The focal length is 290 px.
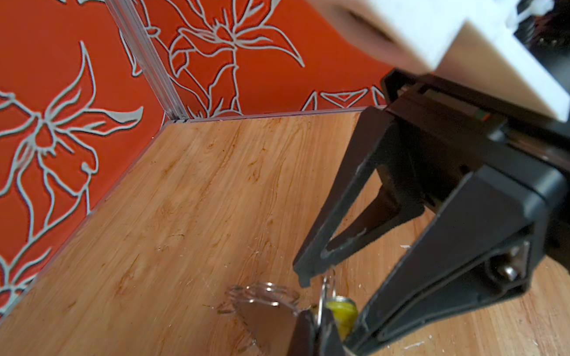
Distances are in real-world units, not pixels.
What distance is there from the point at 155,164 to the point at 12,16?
29.4cm

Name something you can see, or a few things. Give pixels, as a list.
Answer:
- yellow-tagged key (342, 313)

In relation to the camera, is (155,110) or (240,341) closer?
(240,341)

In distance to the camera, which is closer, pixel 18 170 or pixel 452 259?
pixel 452 259

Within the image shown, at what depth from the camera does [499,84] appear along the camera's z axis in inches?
3.51

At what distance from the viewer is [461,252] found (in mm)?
90

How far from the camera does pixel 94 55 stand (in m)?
0.599

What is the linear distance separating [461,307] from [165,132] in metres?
0.704

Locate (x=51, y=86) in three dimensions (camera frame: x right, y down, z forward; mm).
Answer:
(-391, -148, 532)

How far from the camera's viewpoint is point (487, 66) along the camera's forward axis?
0.082 m

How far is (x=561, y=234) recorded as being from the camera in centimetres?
9.3

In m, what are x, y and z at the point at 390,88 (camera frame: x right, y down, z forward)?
(0.054, -0.042, 0.142)

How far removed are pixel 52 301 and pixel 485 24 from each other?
0.565 m

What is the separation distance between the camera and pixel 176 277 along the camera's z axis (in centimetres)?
42.3

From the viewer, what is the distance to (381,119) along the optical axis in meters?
0.129

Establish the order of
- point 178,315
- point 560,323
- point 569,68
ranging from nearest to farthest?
1. point 569,68
2. point 560,323
3. point 178,315

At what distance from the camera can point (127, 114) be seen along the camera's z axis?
673 millimetres

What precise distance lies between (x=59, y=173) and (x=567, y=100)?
0.663 m
